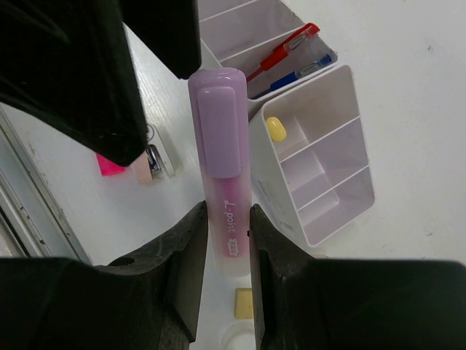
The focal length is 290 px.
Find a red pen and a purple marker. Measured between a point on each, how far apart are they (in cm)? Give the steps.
Red pen: at (287, 44), depth ≈ 26.8 cm
Purple marker: at (222, 153), depth ≈ 12.0 cm
Offset in the image plane ≈ 12.4 cm
Depth offset = 26.8 - 12.0 = 14.8 cm
Straight-line distance = √(offset in the image plane² + depth offset²) = √(12.4² + 14.8²) = 19.3 cm
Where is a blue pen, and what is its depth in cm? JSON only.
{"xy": [295, 73], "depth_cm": 27.0}
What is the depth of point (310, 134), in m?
0.359
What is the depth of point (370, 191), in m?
0.307
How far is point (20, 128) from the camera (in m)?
0.310
